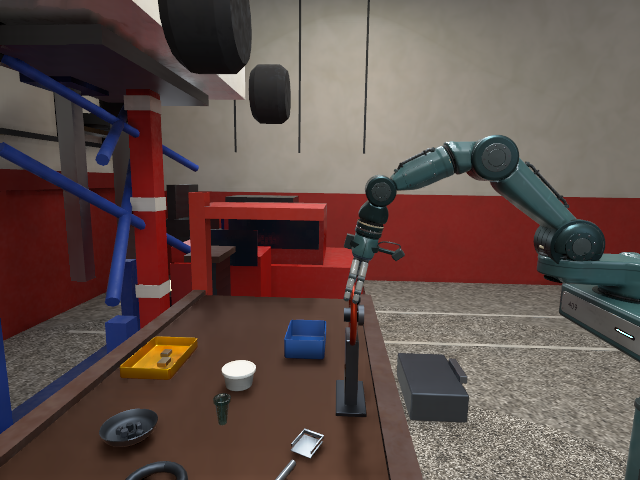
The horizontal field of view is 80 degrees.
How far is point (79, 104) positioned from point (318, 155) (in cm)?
347.0

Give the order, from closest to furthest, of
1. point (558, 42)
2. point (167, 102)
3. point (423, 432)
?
1. point (423, 432)
2. point (167, 102)
3. point (558, 42)

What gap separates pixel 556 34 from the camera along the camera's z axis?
493.0 cm

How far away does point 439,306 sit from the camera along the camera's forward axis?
14.469 ft

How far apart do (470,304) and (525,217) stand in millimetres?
1716

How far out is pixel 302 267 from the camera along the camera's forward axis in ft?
10.843

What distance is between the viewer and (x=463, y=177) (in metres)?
5.259

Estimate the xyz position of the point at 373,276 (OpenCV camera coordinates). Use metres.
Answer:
(0.776, 0.530, 5.522)

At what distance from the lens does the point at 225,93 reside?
3.142 metres

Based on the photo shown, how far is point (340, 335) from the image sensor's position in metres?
1.412

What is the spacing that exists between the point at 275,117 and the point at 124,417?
244.3cm

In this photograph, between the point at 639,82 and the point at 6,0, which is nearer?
the point at 6,0

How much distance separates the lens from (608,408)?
2441 millimetres

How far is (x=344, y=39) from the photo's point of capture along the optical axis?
5064 mm

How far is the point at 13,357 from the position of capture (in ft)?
9.896

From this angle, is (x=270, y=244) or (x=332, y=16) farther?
(x=332, y=16)

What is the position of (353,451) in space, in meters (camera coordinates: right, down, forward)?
(0.071, 0.448, 0.805)

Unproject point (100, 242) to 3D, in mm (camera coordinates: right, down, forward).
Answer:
(-2683, 31, 4651)

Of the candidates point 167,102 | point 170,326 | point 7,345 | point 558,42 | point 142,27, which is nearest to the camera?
point 170,326

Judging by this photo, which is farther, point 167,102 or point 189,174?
point 189,174

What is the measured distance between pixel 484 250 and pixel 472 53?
8.701 ft

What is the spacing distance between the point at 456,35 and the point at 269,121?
345.3 centimetres

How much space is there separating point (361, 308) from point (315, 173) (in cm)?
453.9
